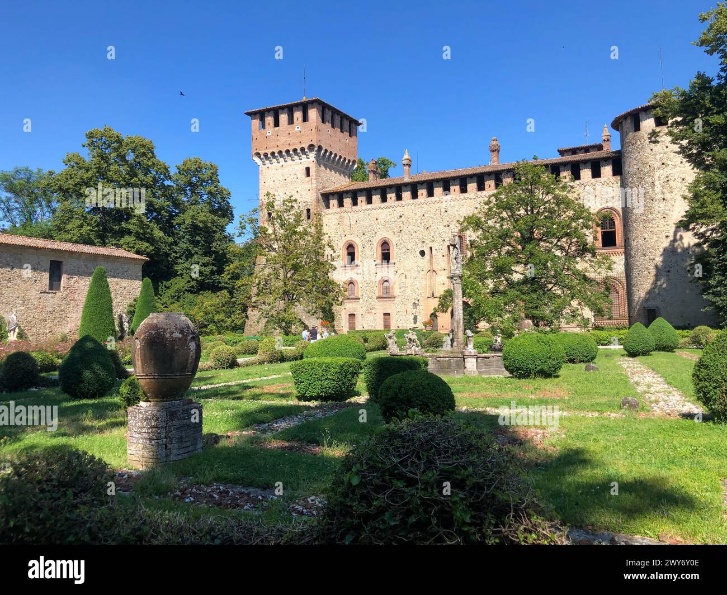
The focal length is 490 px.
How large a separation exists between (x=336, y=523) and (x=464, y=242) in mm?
37083

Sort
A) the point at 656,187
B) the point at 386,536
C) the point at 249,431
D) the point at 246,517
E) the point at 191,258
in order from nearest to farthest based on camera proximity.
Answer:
the point at 386,536
the point at 246,517
the point at 249,431
the point at 656,187
the point at 191,258

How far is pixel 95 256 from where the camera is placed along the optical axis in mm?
29766

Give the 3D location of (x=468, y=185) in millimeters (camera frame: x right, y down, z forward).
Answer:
(7899, -8468, 36562)

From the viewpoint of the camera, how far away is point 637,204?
3022 centimetres

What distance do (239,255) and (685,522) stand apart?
3713cm

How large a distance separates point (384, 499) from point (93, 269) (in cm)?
3176

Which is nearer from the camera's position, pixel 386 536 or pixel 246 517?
pixel 386 536

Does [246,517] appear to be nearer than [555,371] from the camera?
Yes

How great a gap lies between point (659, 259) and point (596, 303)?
10.5 metres

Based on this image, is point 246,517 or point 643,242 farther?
point 643,242

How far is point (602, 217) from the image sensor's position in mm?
29453

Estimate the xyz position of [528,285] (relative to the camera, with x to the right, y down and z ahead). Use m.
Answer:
(7.82, -0.56, 22.95)

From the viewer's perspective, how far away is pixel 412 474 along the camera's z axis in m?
2.88

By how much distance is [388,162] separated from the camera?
5078 centimetres

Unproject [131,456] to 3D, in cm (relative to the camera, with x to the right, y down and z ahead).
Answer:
(-305, 209, 639)

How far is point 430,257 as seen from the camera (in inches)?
1511

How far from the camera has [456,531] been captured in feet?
8.78

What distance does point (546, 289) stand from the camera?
901 inches

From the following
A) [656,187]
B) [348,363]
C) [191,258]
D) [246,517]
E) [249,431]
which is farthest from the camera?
[191,258]

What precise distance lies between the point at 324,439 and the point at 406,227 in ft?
107

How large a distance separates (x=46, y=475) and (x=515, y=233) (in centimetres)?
2593

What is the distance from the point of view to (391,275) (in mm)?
39812
